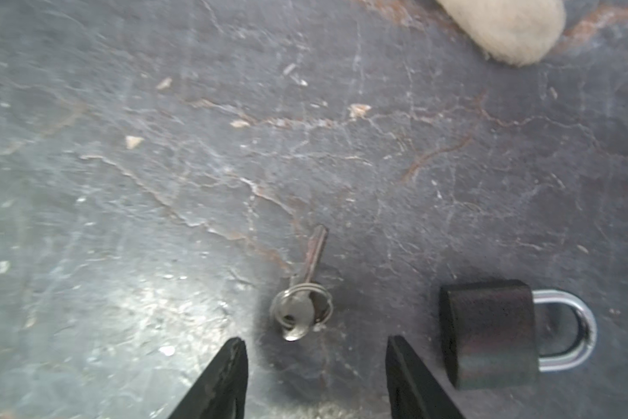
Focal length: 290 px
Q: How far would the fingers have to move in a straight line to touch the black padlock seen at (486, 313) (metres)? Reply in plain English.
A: The black padlock lies roughly 0.060 m from the fingertips.
